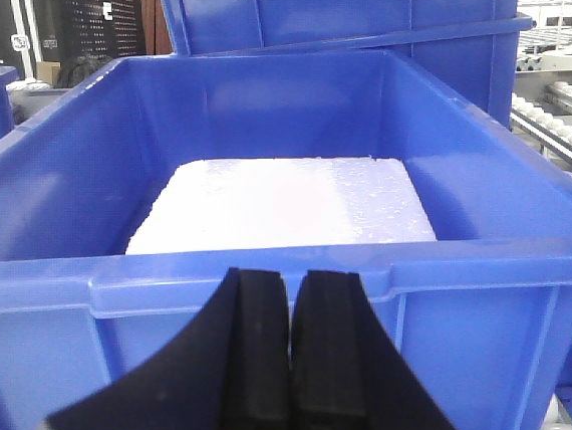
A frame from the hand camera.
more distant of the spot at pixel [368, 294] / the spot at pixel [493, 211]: The spot at pixel [493, 211]
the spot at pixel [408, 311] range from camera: 225 millimetres
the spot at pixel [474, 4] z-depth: 603 millimetres
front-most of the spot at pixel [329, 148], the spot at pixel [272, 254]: The spot at pixel [272, 254]
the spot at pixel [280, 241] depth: 387 millimetres
